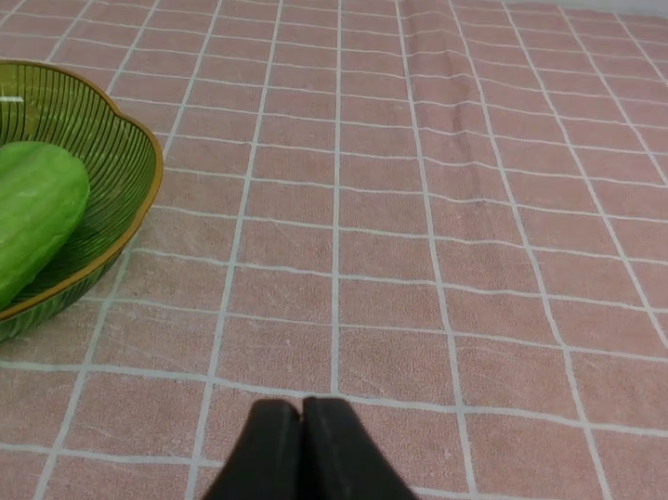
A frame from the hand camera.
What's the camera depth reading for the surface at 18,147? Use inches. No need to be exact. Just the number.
14
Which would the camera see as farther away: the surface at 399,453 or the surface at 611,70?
surface at 611,70
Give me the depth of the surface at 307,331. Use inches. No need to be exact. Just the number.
14
